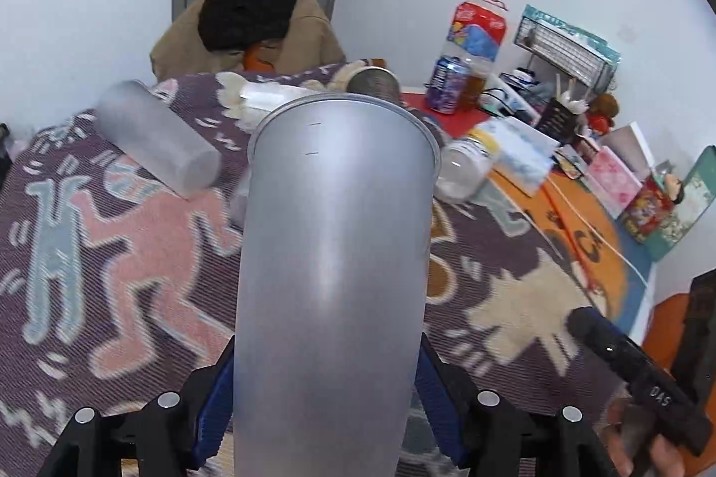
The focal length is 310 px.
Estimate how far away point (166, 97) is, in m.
0.35
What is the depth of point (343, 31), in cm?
136.2
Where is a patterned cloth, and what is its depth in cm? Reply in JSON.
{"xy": [108, 284], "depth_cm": 21.4}
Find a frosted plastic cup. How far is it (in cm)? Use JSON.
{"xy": [336, 230], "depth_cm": 8.9}
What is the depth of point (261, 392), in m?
0.09
